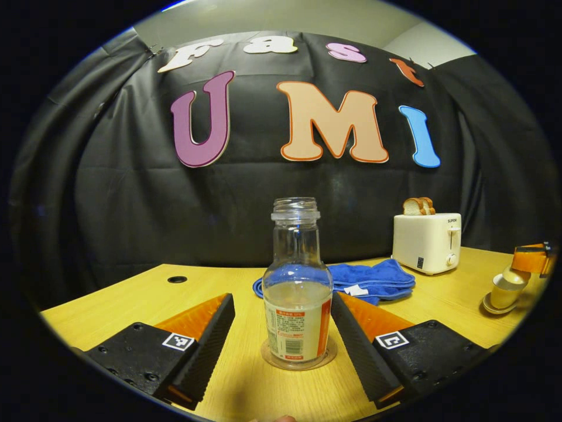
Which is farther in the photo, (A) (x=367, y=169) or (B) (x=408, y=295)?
(A) (x=367, y=169)

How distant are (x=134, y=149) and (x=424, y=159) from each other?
3.360 feet

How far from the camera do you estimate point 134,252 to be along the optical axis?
1.656 feet

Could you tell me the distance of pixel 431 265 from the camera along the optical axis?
308mm

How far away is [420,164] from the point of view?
499 millimetres

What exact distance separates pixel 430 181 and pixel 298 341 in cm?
69.4

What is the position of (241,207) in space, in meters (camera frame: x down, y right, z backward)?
(-0.012, -0.108, -0.502)

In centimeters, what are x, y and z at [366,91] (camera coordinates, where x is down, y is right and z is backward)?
(-47.4, 29.4, -47.8)

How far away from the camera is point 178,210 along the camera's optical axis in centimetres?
50.7

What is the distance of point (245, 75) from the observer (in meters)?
0.47

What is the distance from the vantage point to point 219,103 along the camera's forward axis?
0.44 metres

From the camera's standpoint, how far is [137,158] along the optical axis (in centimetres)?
48.0

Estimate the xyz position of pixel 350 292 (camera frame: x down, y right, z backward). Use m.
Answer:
(0.157, 0.118, -0.276)

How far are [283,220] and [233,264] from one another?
0.45 metres

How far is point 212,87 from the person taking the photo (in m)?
0.41

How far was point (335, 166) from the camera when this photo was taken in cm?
49.1

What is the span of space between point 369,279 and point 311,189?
0.30 meters

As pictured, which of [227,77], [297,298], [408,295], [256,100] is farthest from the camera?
[256,100]

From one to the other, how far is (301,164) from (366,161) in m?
0.20

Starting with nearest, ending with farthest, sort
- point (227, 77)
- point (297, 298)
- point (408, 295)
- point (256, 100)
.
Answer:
point (297, 298)
point (408, 295)
point (227, 77)
point (256, 100)

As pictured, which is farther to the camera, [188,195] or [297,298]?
[188,195]

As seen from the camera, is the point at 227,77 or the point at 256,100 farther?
the point at 256,100

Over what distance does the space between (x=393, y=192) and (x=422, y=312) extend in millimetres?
413
